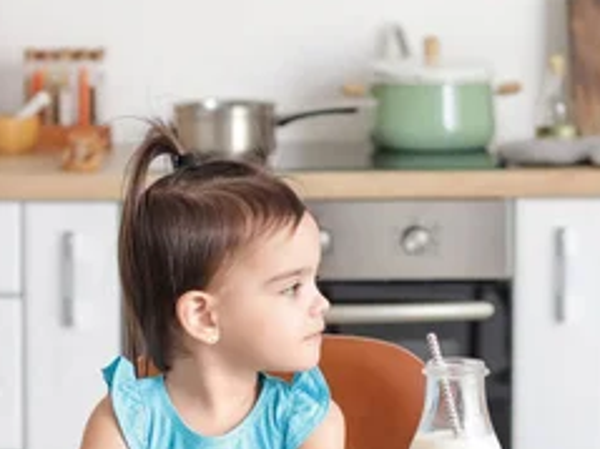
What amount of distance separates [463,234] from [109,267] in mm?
533

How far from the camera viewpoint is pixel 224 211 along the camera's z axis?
7.28 feet

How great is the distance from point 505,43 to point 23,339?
1062 mm

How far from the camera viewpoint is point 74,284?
12.1 ft

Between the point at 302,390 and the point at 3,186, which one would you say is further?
the point at 3,186

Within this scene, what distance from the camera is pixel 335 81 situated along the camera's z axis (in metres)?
4.27

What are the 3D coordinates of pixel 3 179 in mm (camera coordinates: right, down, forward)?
(-440, -67, 3680)

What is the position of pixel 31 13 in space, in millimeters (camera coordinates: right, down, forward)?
(-463, -364, 4281)

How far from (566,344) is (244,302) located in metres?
1.58

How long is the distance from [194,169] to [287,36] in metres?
2.03

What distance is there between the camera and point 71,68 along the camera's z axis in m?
4.23

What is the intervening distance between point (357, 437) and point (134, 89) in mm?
2012

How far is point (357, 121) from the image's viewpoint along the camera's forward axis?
14.1ft

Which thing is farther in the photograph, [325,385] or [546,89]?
[546,89]

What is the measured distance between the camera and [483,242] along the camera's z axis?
12.1ft

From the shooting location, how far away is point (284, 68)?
427 centimetres

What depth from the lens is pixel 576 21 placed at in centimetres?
419

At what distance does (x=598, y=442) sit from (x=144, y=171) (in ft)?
5.44

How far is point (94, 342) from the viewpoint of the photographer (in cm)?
371

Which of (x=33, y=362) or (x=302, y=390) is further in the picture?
(x=33, y=362)

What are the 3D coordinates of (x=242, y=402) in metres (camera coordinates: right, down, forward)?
(-0.05, 0.16, 2.24)
